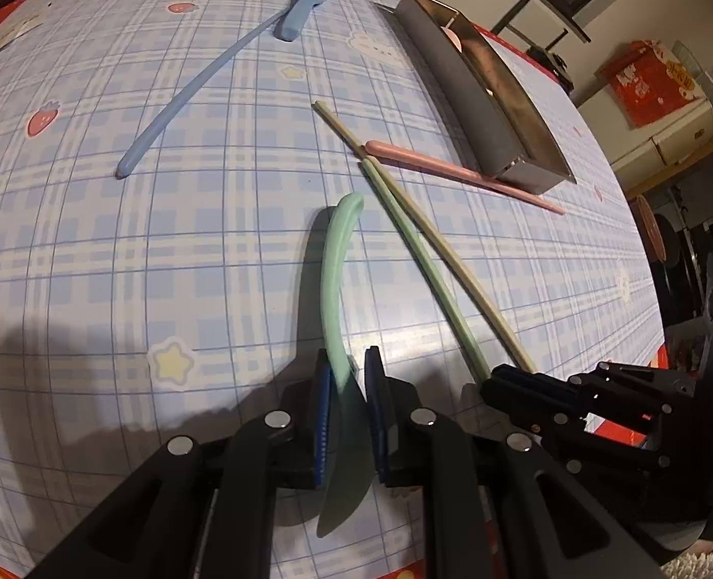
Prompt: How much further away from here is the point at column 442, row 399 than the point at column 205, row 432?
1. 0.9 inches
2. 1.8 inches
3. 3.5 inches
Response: 2. 1.8 inches

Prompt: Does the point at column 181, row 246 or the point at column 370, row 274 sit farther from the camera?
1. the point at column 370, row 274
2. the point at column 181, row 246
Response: 1. the point at column 370, row 274

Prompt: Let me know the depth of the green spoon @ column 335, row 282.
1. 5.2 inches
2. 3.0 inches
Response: 1. 5.2 inches

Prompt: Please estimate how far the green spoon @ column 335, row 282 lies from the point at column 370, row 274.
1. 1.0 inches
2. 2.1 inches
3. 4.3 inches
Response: 1. 1.0 inches

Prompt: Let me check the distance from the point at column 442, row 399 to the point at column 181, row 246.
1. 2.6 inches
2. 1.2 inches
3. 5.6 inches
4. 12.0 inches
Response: 3. 5.6 inches

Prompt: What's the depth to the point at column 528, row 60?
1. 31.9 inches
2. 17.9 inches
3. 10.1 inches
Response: 2. 17.9 inches

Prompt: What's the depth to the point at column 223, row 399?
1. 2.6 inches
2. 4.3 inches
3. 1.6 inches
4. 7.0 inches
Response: 2. 4.3 inches

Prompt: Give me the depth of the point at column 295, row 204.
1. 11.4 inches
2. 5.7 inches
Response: 2. 5.7 inches

